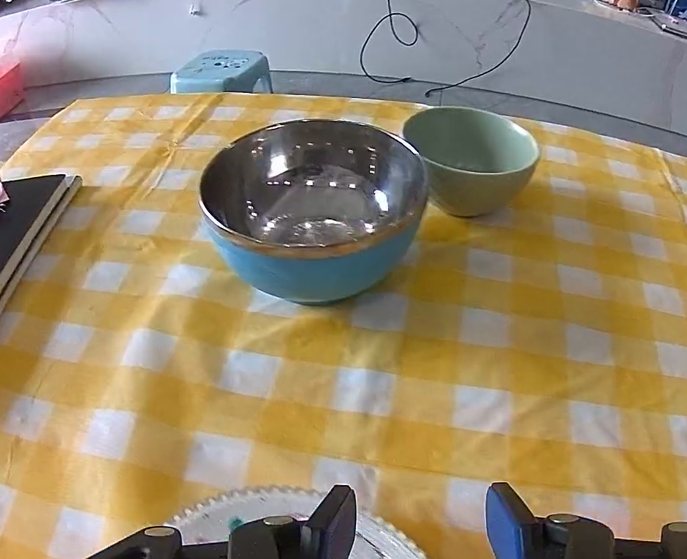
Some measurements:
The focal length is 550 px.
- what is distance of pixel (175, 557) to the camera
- 8.3cm.
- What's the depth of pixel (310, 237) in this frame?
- The depth is 30.2cm.
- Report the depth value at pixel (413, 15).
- About 132.7cm.
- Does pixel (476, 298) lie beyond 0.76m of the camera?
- no
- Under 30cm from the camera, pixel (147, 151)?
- no
